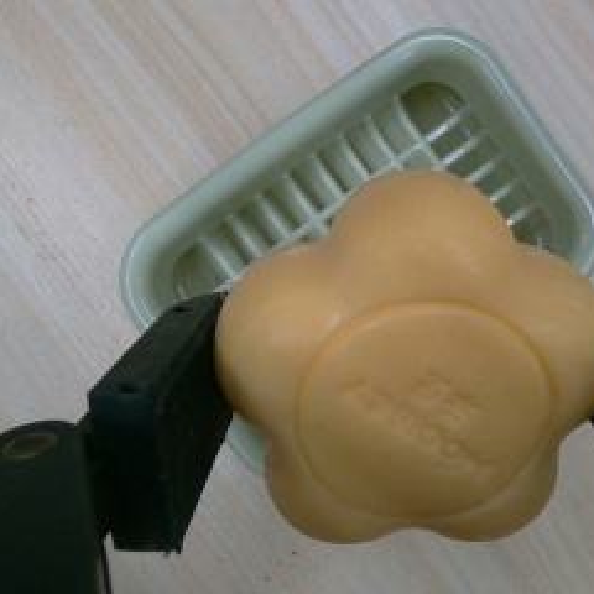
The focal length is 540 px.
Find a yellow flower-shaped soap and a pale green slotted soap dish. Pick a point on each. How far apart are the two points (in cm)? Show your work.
Yellow flower-shaped soap: pixel (417, 340), depth ≈ 7.0 cm
Pale green slotted soap dish: pixel (429, 110), depth ≈ 16.3 cm
Offset across the image ≈ 6.4 cm
Depth offset = 16.3 - 7.0 = 9.3 cm
Total distance = √(offset across the image² + depth offset²) = √(6.4² + 9.3²) = 11.3 cm
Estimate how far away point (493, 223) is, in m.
0.075
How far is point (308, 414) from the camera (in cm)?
7.1
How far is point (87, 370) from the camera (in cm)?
17.4
